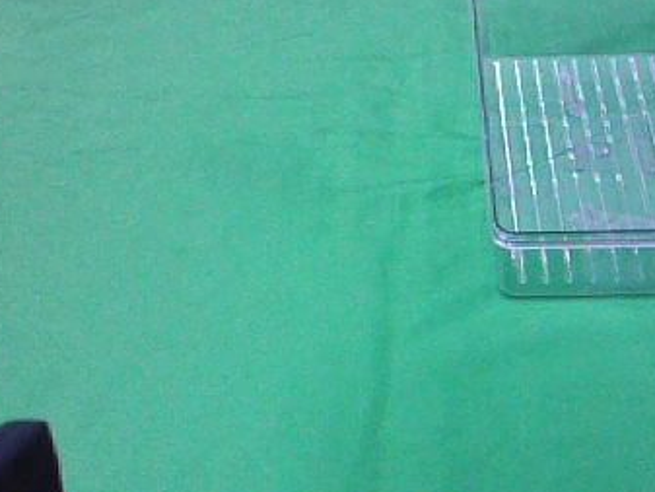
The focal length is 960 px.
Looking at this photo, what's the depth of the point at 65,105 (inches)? The depth is 21.5 in.
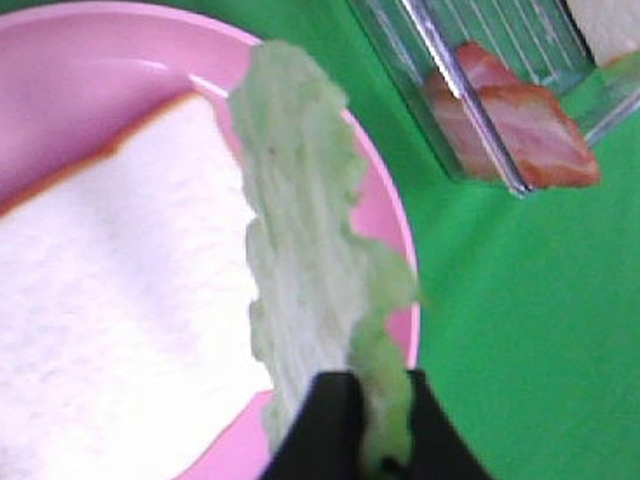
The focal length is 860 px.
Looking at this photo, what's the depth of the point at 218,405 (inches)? The depth is 11.3 in.
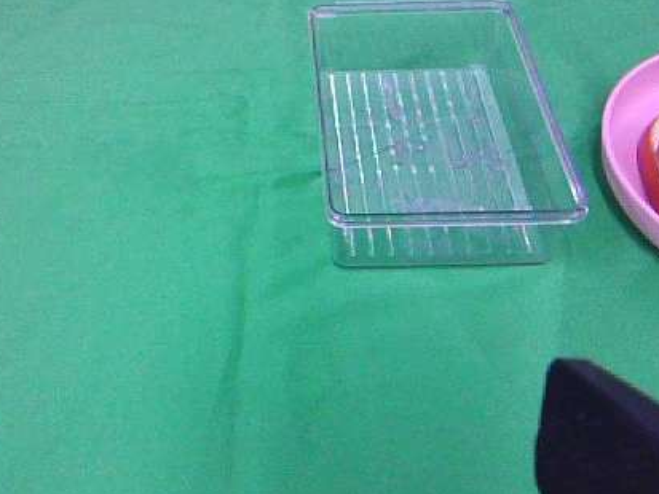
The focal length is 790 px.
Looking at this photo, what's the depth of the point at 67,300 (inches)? The depth is 16.6 in.
